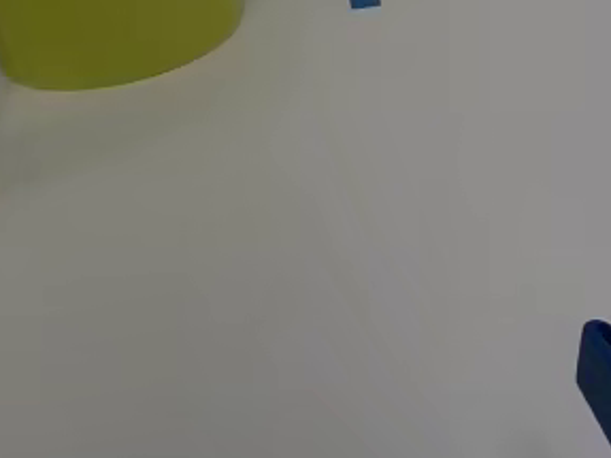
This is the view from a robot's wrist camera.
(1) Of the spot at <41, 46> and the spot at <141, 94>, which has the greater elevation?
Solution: spot at <41, 46>
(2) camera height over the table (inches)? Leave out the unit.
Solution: 7.9
